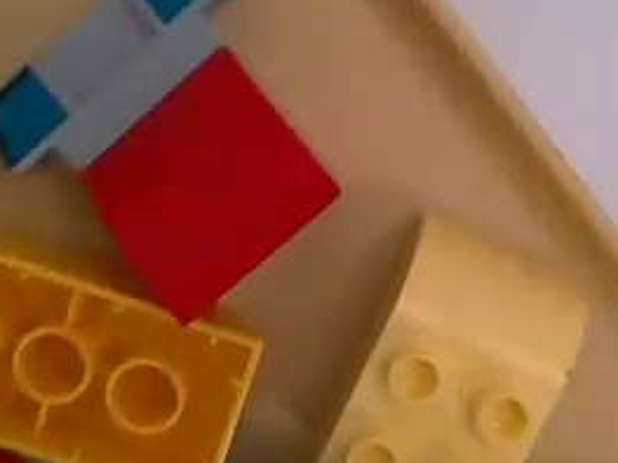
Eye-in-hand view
Please report the distance between the lens and the flat-faced red block @ <210, 184>. In inches, please. Reply in plain English.
Depth: 5.7 inches.
What depth does the camera see the spot at pixel <407, 440> at? In inches, please. Reply in plain English.
Looks like 6.1 inches.
Tell me the distance from the camera to the spot at pixel <250, 24>. In inches, please. Reply in plain English.
That's 6.6 inches.
